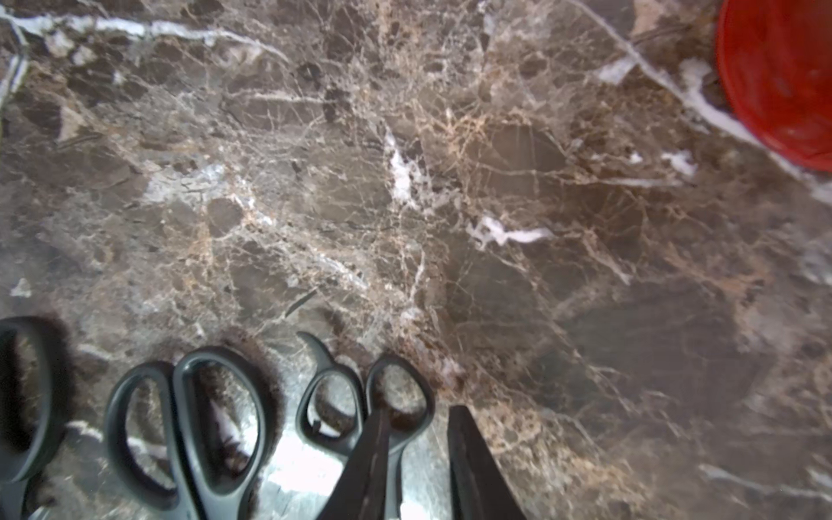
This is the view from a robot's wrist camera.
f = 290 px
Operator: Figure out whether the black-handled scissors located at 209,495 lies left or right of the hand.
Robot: left
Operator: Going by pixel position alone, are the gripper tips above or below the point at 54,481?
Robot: above
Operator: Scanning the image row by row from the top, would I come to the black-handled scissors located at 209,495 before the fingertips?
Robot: no
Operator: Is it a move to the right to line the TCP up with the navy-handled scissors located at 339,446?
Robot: no
